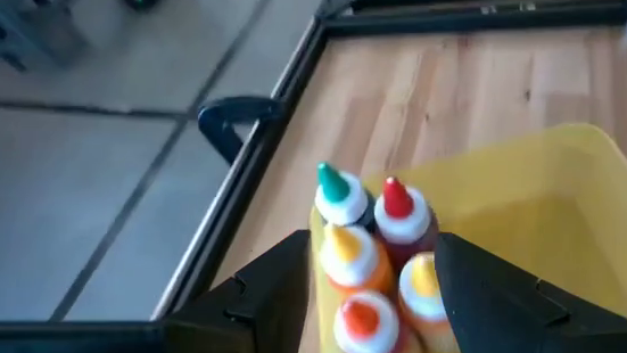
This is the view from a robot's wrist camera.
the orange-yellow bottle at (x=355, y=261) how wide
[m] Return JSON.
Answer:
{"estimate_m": 0.033}
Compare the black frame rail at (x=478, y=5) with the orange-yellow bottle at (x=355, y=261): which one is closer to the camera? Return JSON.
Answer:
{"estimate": "orange-yellow bottle"}
